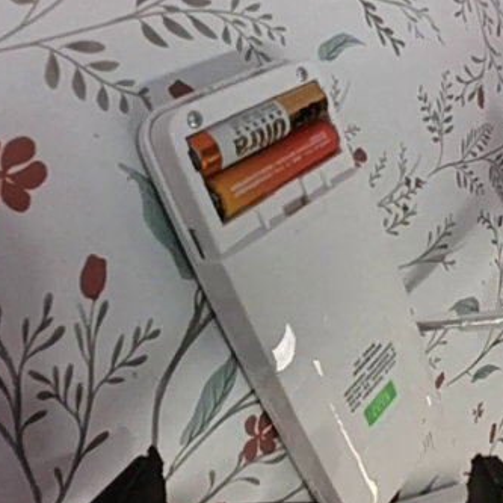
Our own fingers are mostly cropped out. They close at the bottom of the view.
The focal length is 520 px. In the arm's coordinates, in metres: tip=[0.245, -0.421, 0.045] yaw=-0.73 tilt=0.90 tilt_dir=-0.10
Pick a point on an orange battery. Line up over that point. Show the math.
Orange battery: pixel (251, 180)
Spot straight below the gripper: (201, 428)
Error right in the image ≈ 0.005 m
Error up in the image ≈ 0.062 m
Image right, in the arm's axes = (cos(yaw), sin(yaw)) = (cos(-0.73), sin(-0.73)) = (0.745, -0.667)
Image up, in the arm's axes = (-sin(yaw), cos(yaw)) = (0.667, 0.745)
Move = error right × image right + error up × image up = 0.005 × (0.745, -0.667) + 0.062 × (0.667, 0.745) = (0.045, 0.043) m
Target = tip + move = (0.245, -0.421) + (0.045, 0.043) = (0.290, -0.378) m
Distance to move = √(0.045² + 0.043²) = 0.062 m
Lined up before the move (within 0.02 m)? 0.062 ≥ 0.02, so no
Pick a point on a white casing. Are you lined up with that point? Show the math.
White casing: pixel (305, 286)
Spot straight below the gripper: (201, 428)
Error right in the image ≈ 0.020 m
Error up in the image ≈ 0.037 m
Image right, in the arm's axes = (cos(yaw), sin(yaw)) = (cos(-0.73), sin(-0.73)) = (0.745, -0.667)
Image up, in the arm's axes = (-sin(yaw), cos(yaw)) = (0.667, 0.745)
Move = error right × image right + error up × image up = 0.020 × (0.745, -0.667) + 0.037 × (0.667, 0.745) = (0.040, 0.014) m
Target = tip + move = (0.245, -0.421) + (0.040, 0.014) = (0.285, -0.407) m
Distance to move = √(0.040² + 0.014²) = 0.042 m
Lined up (within 0.02 m)? 0.042 ≥ 0.02, so no
